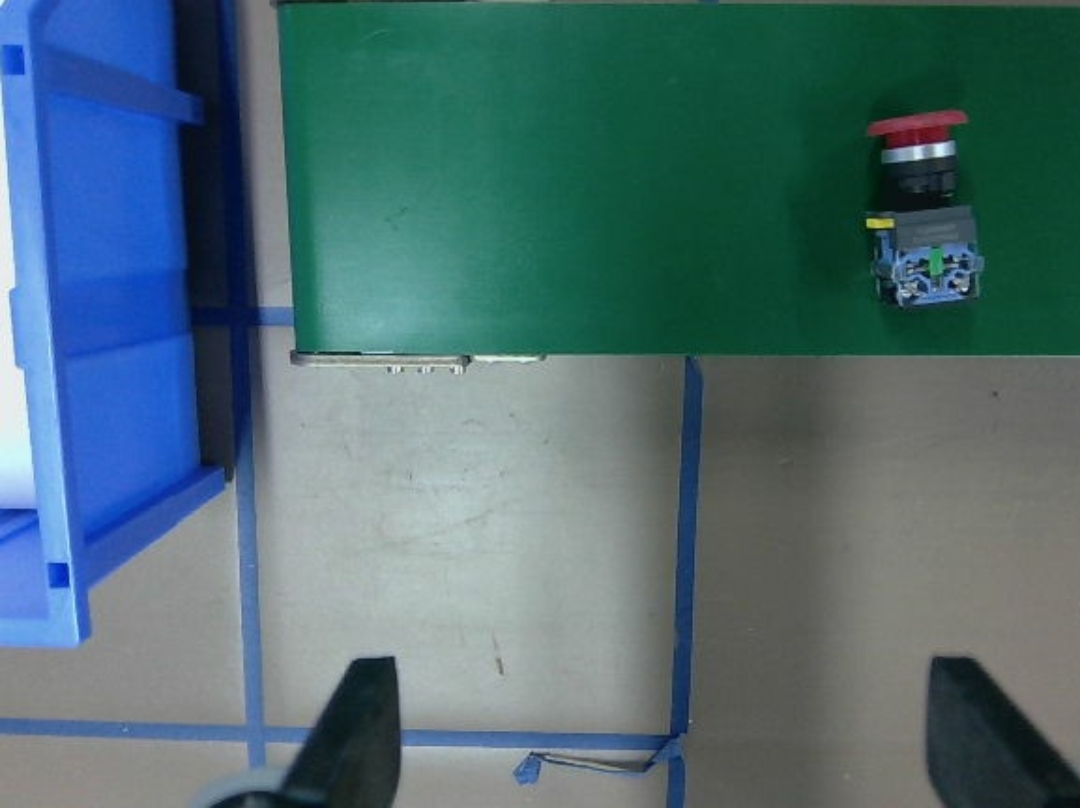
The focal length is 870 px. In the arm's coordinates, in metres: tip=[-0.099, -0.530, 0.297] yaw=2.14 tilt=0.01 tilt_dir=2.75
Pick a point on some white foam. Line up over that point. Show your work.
White foam: pixel (14, 451)
Going straight down, the gripper lands at: (628, 408)
Offset right in the image ≈ -0.311 m
Offset up in the image ≈ -0.010 m
Image right, in the arm's axes = (cos(yaw), sin(yaw)) = (cos(2.14), sin(2.14)) = (-0.539, 0.842)
Image up, in the arm's axes = (-sin(yaw), cos(yaw)) = (-0.842, -0.539)
Move = offset right * image right + offset up * image up = -0.311 * (-0.539, 0.842) + (-0.010) * (-0.842, -0.539) = (0.176, -0.256) m
New position = tip + move = (-0.099, -0.530) + (0.176, -0.256) = (0.077, -0.786) m
Length of the move = sqrt(0.176^2 + (-0.256)^2) = 0.311 m
Lined up to begin with (within 0.02 m)? 0.311 >= 0.02, so no
